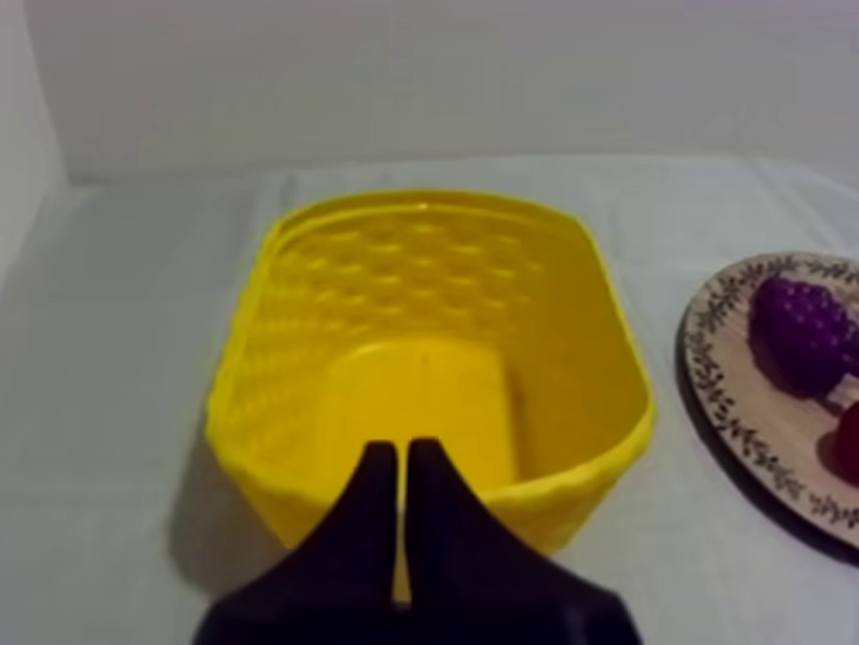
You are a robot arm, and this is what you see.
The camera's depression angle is 41°.
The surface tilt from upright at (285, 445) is 15°.
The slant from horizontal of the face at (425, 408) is 2°.
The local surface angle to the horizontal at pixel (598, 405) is 78°.
